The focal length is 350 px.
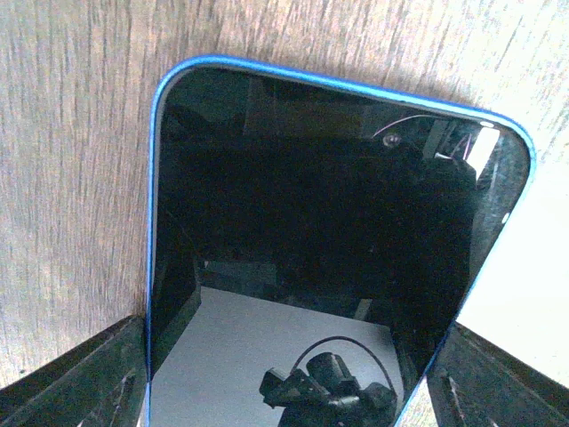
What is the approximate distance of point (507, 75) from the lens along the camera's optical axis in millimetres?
65

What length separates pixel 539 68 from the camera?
6.5 cm

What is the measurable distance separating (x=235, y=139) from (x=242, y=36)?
0.75 inches

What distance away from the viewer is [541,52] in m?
0.064

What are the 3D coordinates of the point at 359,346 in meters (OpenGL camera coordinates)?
(0.020, -0.035, -0.090)

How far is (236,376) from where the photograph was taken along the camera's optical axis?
9.6 centimetres

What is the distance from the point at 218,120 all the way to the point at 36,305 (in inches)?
2.91

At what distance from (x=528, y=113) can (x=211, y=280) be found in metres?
0.076

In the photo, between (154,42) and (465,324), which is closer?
(154,42)

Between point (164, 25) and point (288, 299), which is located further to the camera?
point (288, 299)

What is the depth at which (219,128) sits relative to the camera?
66 millimetres

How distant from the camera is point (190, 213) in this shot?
7.4 cm

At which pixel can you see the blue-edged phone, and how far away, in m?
(329,205), 0.073 m

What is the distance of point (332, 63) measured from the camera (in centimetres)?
6.6

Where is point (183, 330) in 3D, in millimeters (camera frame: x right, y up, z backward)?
(-26, -30, -89)

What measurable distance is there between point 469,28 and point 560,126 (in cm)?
2.8

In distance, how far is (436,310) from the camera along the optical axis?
83 mm
